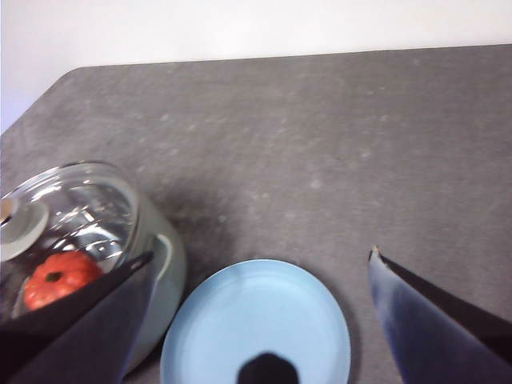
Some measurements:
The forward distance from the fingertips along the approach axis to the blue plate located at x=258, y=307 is 229 millimetres.
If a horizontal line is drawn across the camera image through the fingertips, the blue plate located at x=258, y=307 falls below it.
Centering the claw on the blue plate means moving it 4 millimetres left and 208 millimetres down.
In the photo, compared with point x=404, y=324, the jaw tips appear higher.
